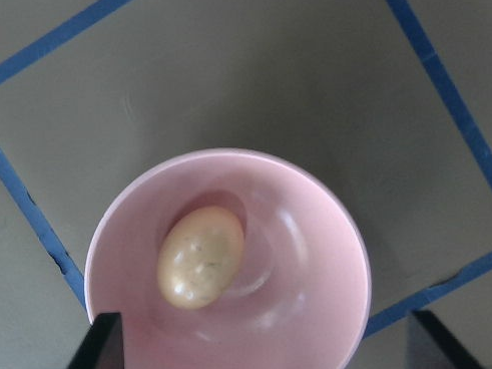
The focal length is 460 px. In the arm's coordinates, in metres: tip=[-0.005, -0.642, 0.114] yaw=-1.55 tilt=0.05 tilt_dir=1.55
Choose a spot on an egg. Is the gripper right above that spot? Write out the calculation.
Egg: at (199, 257)
Where the gripper would land: (255, 238)
Offset right in the image: about -0.029 m
Offset up in the image: about -0.003 m
Image right, in the arm's axes = (cos(yaw), sin(yaw)) = (cos(-1.55), sin(-1.55)) = (0.021, -1.000)
Image up, in the arm's axes = (-sin(yaw), cos(yaw)) = (1.000, 0.021)
Move = offset right * image right + offset up * image up = -0.029 * (0.021, -1.000) + (-0.003) * (1.000, 0.021) = (-0.004, 0.029) m
Target = tip + move = (-0.005, -0.642) + (-0.004, 0.029) = (-0.009, -0.613) m
Length of the move = sqrt((-0.004)^2 + 0.029^2) = 0.029 m
Lined up (within 0.02 m)? 0.029 >= 0.02, so no
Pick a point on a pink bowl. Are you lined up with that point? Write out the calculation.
Pink bowl: at (313, 214)
Where the gripper would land: (255, 238)
Offset right in the image: about 0.029 m
Offset up in the image: about 0.019 m
Image right, in the arm's axes = (cos(yaw), sin(yaw)) = (cos(-1.55), sin(-1.55)) = (0.021, -1.000)
Image up, in the arm's axes = (-sin(yaw), cos(yaw)) = (1.000, 0.021)
Move = offset right * image right + offset up * image up = 0.029 * (0.021, -1.000) + 0.019 * (1.000, 0.021) = (0.020, -0.029) m
Target = tip + move = (-0.005, -0.642) + (0.020, -0.029) = (0.015, -0.671) m
Length of the move = sqrt(0.020^2 + (-0.029)^2) = 0.035 m
Lined up (within 0.02 m)? 0.035 >= 0.02, so no
